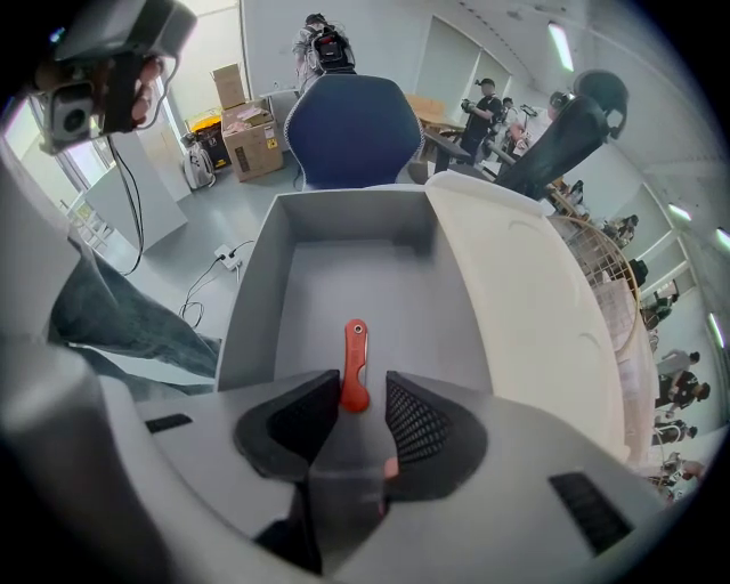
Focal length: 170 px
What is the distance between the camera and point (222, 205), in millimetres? about 1010 millimetres
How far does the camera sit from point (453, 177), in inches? about 4.2 inches
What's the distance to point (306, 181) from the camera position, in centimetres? about 57.3 centimetres
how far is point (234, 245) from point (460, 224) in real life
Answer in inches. about 45.7 inches
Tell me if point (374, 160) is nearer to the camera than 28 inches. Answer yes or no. yes
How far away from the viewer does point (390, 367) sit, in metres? about 0.109 metres
